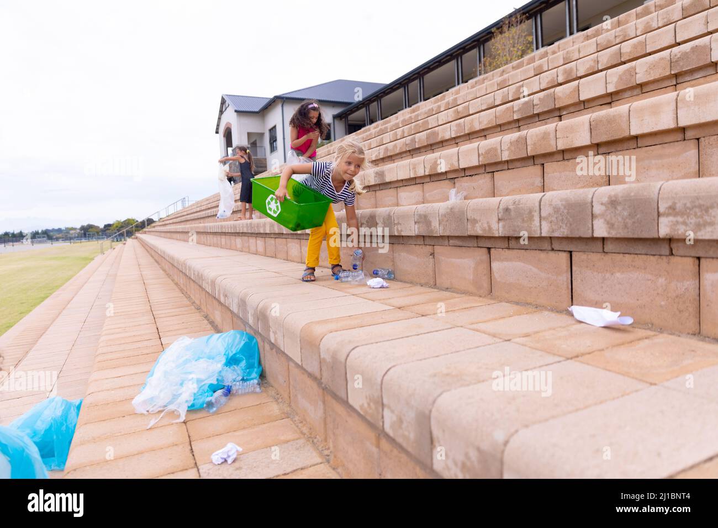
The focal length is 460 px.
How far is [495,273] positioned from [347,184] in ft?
5.16

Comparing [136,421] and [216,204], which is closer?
[136,421]

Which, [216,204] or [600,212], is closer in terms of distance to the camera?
[600,212]

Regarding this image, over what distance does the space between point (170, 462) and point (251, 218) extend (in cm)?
727

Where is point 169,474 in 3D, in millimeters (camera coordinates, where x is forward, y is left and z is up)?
(1946, 810, -897)

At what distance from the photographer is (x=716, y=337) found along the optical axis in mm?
1736

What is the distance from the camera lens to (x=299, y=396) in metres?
2.40

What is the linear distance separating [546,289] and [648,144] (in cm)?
105

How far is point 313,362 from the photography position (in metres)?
2.10

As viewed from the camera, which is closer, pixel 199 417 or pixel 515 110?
pixel 199 417

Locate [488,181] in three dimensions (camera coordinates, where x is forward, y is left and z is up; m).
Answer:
(3.85, -1.09, 0.70)

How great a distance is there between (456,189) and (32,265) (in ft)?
118

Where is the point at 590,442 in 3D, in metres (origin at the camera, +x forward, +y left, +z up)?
(1.04, -0.53, -0.41)

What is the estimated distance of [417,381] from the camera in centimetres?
146

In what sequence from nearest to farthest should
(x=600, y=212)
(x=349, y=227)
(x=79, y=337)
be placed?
(x=600, y=212)
(x=349, y=227)
(x=79, y=337)

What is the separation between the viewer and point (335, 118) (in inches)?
1045

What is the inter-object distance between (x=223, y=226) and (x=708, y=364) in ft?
28.8

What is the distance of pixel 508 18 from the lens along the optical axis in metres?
13.1

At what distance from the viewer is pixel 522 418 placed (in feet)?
3.82

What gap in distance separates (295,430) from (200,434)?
48 cm

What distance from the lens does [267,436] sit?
225cm

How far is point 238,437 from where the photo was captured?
225 centimetres

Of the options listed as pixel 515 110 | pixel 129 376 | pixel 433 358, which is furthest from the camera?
pixel 515 110
